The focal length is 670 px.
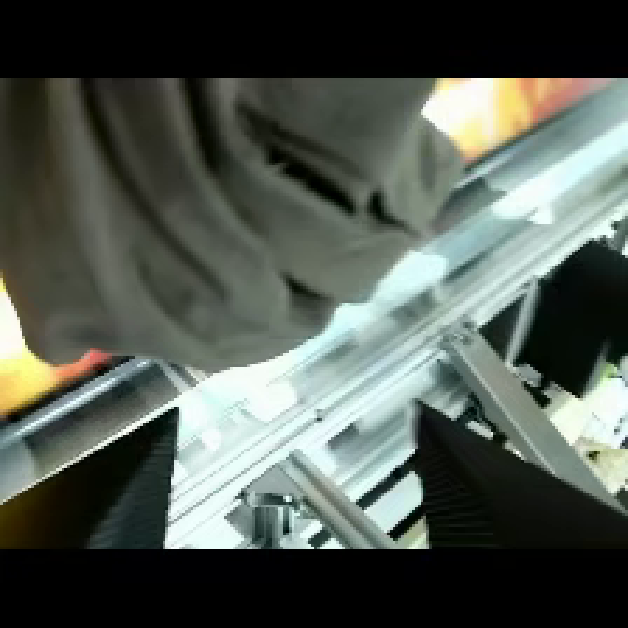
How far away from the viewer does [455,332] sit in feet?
1.761

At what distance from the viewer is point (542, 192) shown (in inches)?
21.86

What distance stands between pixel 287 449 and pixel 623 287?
343mm

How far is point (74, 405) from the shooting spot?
12.95 inches

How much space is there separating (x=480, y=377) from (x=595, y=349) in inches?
6.67

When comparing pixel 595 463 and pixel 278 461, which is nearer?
pixel 278 461

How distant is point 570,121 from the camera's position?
53.7cm

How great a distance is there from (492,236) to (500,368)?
10.5 cm

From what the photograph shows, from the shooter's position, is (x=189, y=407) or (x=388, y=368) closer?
(x=189, y=407)

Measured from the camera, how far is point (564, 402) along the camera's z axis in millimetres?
879

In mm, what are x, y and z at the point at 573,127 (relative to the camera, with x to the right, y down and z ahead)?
(226, -160, 544)

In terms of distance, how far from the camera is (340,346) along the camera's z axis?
0.459 m

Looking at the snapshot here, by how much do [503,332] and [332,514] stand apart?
0.933ft

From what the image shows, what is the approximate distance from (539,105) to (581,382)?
10.86 inches

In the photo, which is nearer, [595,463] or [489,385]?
[489,385]

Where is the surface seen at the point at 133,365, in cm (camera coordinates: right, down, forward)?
(-8.2, 2.1, 34.3)

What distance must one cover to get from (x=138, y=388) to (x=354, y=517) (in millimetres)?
174

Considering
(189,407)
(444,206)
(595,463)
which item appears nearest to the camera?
(189,407)

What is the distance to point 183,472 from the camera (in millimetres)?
407

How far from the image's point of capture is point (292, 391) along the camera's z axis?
0.448 metres

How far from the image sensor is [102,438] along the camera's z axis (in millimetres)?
339

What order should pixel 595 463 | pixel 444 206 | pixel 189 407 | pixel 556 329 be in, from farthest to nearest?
1. pixel 595 463
2. pixel 556 329
3. pixel 444 206
4. pixel 189 407

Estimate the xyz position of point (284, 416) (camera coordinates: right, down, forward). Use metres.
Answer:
(-0.006, 0.062, 0.457)
